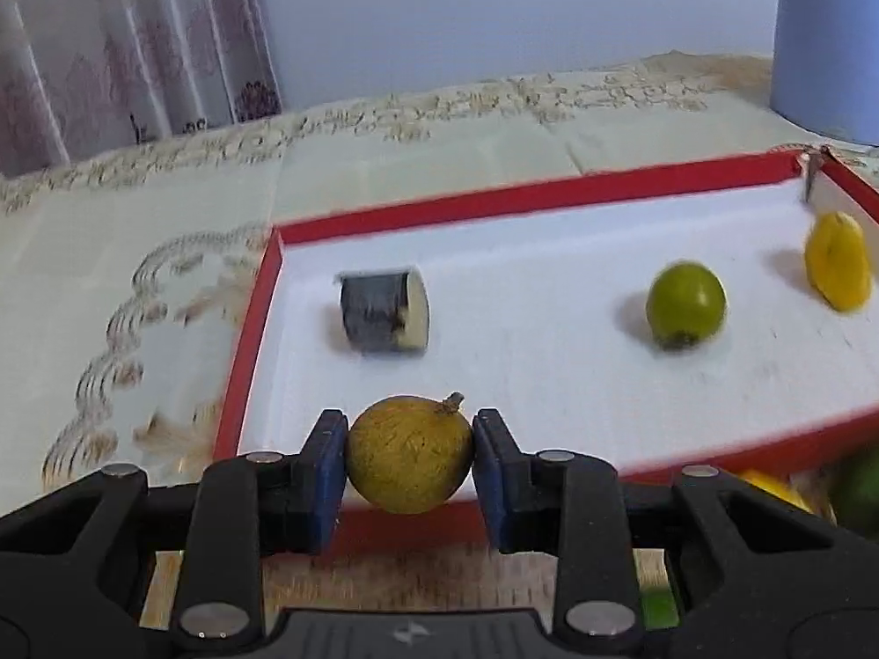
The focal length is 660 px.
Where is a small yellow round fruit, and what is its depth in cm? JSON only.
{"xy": [412, 447], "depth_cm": 13.3}
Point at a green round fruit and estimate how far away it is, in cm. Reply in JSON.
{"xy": [685, 308], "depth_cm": 25.3}
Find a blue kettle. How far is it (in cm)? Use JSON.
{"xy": [861, 62], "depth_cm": 40.5}
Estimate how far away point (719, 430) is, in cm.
22.5
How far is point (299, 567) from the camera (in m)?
0.203
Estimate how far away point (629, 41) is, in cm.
109.9
